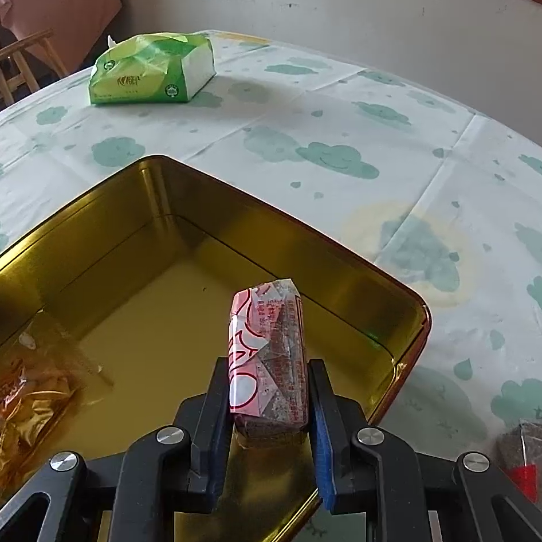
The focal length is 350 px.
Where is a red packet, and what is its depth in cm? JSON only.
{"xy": [267, 381], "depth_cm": 9.7}
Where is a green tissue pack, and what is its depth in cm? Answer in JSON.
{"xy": [150, 68], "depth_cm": 31.8}
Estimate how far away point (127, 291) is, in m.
0.193
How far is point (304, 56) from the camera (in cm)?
46.4
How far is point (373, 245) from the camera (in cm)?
21.6
